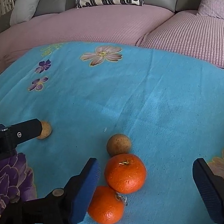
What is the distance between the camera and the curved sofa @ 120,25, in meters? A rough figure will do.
0.46 m.
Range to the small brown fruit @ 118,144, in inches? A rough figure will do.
6 in.
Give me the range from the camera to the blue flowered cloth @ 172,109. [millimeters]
196 mm.
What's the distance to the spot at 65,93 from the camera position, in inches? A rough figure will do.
10 in.
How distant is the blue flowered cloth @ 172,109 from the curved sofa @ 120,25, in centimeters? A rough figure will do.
38 cm.
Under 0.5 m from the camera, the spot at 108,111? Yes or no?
Yes.
